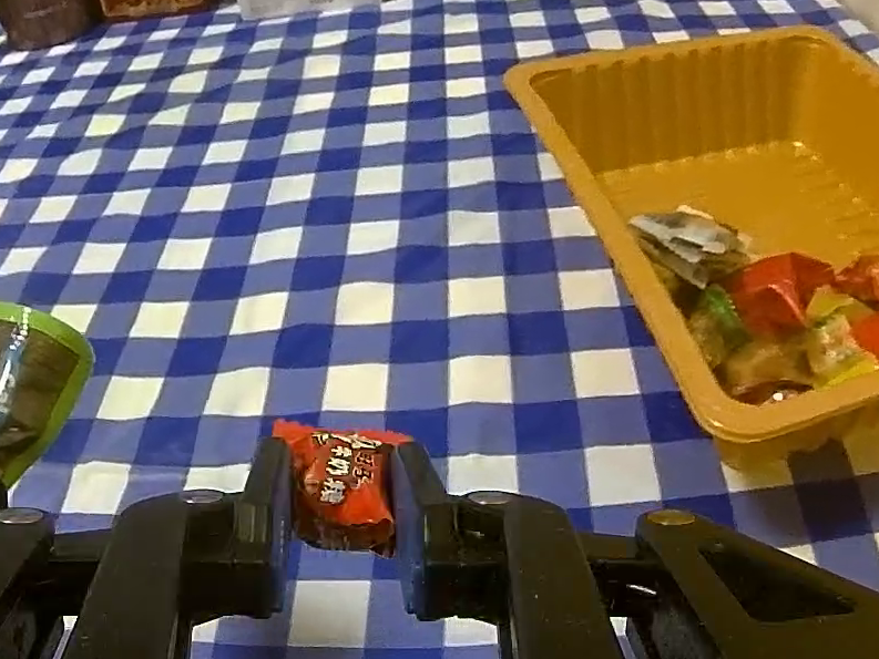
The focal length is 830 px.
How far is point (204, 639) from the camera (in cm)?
27.1
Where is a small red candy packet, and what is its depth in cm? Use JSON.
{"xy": [338, 483], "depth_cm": 12.8}
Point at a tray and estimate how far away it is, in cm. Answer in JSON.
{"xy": [797, 49], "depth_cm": 42.4}
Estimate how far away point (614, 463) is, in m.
0.300
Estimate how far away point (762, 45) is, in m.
0.425
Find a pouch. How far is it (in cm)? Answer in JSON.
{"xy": [10, 381], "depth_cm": 18.7}
